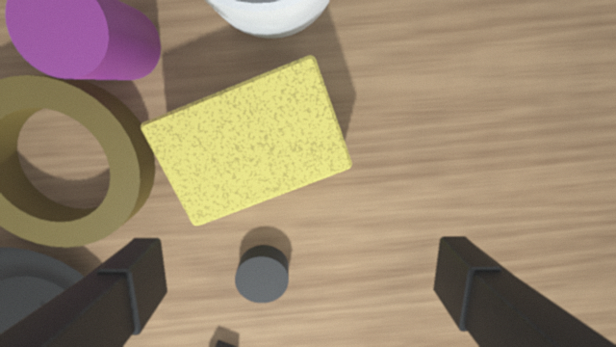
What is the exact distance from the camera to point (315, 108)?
180 millimetres

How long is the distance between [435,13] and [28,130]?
290 mm

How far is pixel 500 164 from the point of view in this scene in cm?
23.9

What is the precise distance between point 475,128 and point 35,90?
0.957 ft

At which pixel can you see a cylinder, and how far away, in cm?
(84, 38), 14.7 cm

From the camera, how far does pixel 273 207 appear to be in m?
0.240

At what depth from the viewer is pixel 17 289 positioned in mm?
245

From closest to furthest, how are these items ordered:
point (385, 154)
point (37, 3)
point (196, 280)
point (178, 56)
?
1. point (37, 3)
2. point (178, 56)
3. point (385, 154)
4. point (196, 280)

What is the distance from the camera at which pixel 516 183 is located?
0.244 m

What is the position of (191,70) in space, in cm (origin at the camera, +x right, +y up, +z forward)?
(-7.9, 6.9, 21.0)

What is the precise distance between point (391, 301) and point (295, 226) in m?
0.110

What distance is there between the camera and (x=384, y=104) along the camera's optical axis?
22.2 cm

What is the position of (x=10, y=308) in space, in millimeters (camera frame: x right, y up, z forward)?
(-239, -109, 250)

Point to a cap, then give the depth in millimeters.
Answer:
(262, 274), 235 millimeters

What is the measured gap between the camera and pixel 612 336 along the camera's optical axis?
0.954ft

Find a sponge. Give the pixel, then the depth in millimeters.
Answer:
[249,142], 184 millimeters

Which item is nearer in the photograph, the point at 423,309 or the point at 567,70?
the point at 567,70

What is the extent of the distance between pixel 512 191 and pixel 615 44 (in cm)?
12.0

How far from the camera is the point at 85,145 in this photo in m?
0.221

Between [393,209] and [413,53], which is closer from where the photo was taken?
[413,53]
